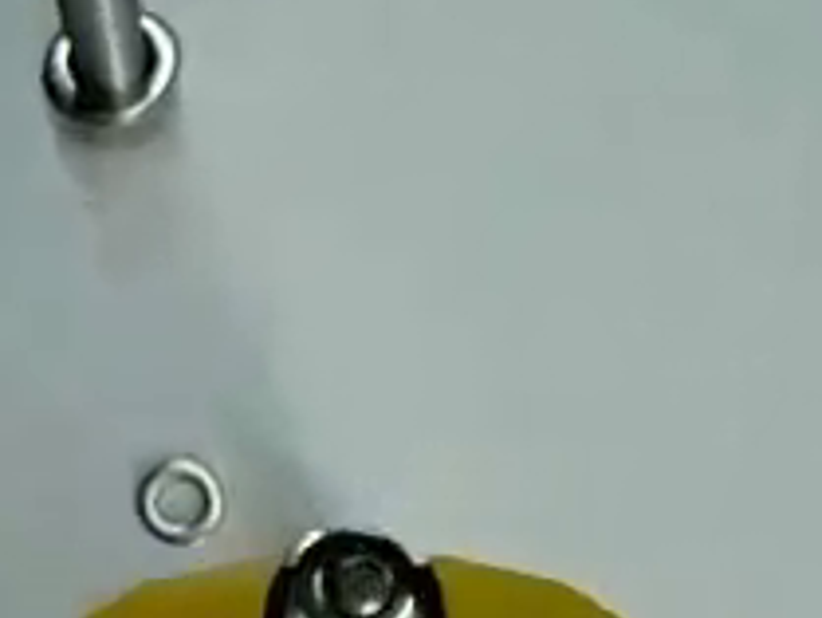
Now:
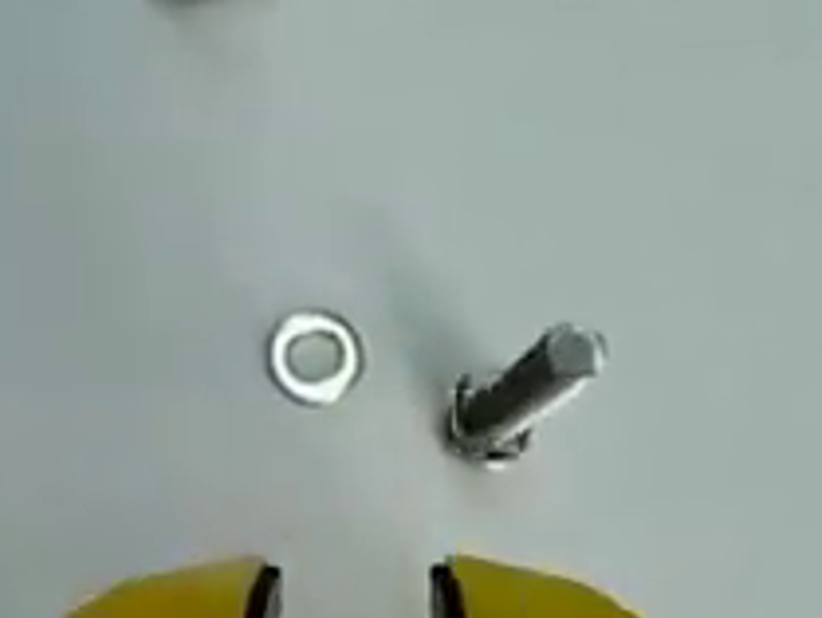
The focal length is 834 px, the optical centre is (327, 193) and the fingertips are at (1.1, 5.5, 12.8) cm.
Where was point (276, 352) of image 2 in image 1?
[147, 497]
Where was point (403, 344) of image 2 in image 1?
[264, 488]
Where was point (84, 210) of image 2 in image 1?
out of view
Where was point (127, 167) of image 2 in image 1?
[24, 311]
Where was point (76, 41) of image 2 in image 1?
out of view
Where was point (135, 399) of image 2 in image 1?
[22, 525]
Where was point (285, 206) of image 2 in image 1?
[165, 358]
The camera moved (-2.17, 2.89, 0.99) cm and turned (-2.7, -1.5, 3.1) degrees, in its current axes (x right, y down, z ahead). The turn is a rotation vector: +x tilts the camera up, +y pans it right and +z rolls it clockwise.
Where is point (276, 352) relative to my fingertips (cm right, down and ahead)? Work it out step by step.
Same point in image 1: (147, 497)
Lens distortion: too large to triangulate
Depth ≈ 16.7 cm
Right of the camera = (x - centre x) · depth / focal length = (276 - 327) · 16.7 / 834 = -1.0 cm
Down from the camera = (y - centre y) · depth / focal length = (352 - 193) · 16.7 / 834 = 3.2 cm
From the fingertips = (right, down, depth) - fingertips = (-1.0, 3.2, 16.7) - (1.1, 5.5, 12.8) = (-2.1, -2.3, 3.9) cm
Between the fingers? no
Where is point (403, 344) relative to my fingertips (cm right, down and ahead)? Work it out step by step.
Same point in image 1: (264, 488)
Lens distortion: too large to triangulate
Depth ≈ 16.9 cm
Right of the camera = (x - centre x) · depth / focal length = (403 - 327) · 16.9 / 834 = 1.5 cm
Down from the camera = (y - centre y) · depth / focal length = (344 - 193) · 16.9 / 834 = 3.1 cm
From the fingertips = (right, down, depth) - fingertips = (1.5, 3.1, 16.9) - (1.1, 5.5, 12.8) = (0.4, -2.4, 4.1) cm
Between the fingers? no
